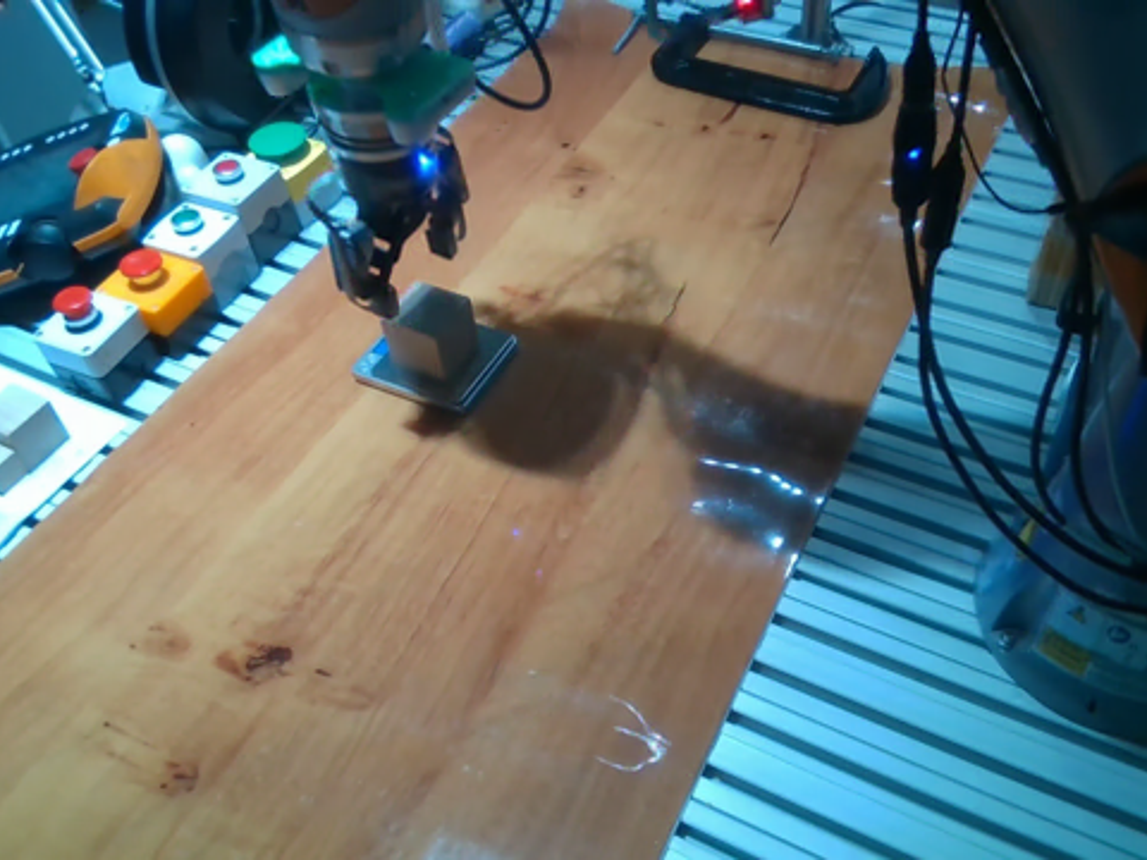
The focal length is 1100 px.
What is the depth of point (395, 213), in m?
0.886
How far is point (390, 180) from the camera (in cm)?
83.9
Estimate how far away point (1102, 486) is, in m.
0.684
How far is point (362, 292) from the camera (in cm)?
88.7
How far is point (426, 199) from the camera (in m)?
0.902
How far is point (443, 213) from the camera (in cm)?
93.7
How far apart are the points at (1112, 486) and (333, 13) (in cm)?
57.8
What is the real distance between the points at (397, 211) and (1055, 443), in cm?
53.2
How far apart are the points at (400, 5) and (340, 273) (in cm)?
23.5
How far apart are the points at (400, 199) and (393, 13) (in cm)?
16.1
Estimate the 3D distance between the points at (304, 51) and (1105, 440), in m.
0.586
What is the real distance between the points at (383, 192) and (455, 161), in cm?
10.2
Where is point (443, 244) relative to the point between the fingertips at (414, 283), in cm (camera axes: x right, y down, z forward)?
2.3, -3.6, 1.5
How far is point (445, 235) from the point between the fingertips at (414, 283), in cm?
5.1
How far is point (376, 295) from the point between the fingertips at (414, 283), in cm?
6.3
